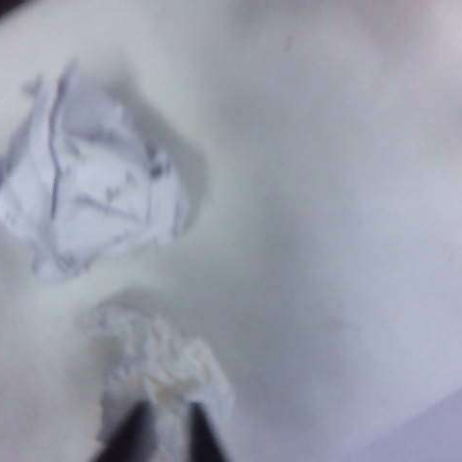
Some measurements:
**What's the remaining forward stroke to the larger printed wad at (85,198)? Use a full sentence.**
The approach-axis offset between the TCP and the larger printed wad at (85,198) is 37 millimetres.

**how far till the fingertips are even with the small pale wad at (171,370)
Use a full sentence.**
For the fingertips to be even with the small pale wad at (171,370), the arm must advance 29 millimetres.

**Check the wrist cam and decide if the hand goes up or down to aim at the larger printed wad at (85,198). Use a full sentence.**
In the gripper's camera frame, the direction toward the larger printed wad at (85,198) is up.

**The larger printed wad at (85,198) — left of the gripper or not? True or false?**
true

**Is the small pale wad at (171,370) within 8 millimetres of the gripper's line of approach? True or false?**
false

